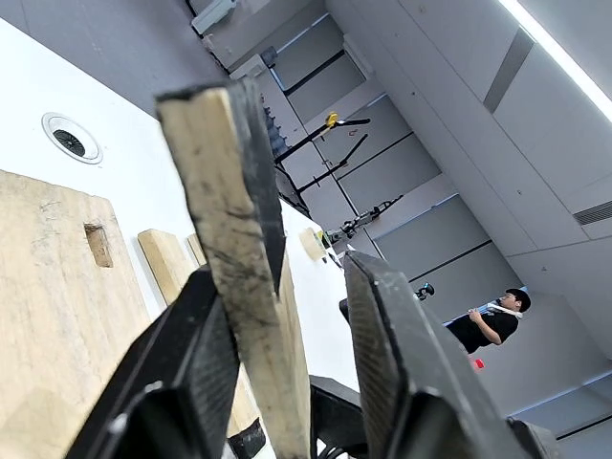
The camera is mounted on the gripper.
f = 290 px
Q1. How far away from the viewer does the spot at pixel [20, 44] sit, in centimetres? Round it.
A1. around 28 cm

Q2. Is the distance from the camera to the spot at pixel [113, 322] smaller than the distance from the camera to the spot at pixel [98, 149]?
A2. yes

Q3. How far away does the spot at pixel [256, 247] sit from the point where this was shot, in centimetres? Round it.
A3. around 6 cm

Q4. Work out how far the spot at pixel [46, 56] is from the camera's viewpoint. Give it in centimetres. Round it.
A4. around 31 cm

